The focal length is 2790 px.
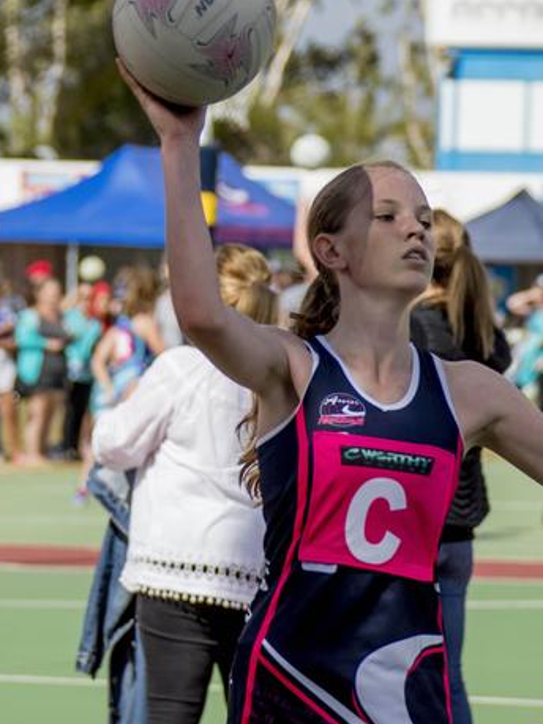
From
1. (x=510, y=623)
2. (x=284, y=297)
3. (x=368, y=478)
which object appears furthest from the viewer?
(x=510, y=623)

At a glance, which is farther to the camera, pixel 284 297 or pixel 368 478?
pixel 284 297

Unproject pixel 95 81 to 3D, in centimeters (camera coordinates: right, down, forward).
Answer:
(-483, -771, 7748)

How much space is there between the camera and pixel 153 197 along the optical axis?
125 feet

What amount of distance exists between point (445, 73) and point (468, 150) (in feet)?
6.59

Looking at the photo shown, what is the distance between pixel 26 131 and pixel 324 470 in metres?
71.6

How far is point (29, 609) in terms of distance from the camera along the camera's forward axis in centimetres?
1754

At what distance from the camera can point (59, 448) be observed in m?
33.9

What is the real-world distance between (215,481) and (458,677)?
1.30m

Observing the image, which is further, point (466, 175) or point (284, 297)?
point (466, 175)

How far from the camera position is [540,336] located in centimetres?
2960

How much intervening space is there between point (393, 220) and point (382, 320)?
0.61 ft

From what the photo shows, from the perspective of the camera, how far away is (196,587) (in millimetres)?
8705

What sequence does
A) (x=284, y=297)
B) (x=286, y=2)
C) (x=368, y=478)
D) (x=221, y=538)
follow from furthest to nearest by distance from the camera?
1. (x=286, y=2)
2. (x=284, y=297)
3. (x=221, y=538)
4. (x=368, y=478)

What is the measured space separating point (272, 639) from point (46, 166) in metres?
51.5

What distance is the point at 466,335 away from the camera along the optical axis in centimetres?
934

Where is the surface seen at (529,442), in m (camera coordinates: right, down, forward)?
(0.48, 0.15, 5.20)

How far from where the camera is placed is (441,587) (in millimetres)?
9510

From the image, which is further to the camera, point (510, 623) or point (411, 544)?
point (510, 623)

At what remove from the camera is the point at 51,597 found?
1829cm

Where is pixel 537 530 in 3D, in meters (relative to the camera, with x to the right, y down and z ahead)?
(2.37, 1.50, 24.86)

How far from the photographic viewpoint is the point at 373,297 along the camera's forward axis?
5.13 m

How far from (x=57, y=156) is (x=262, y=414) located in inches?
2861
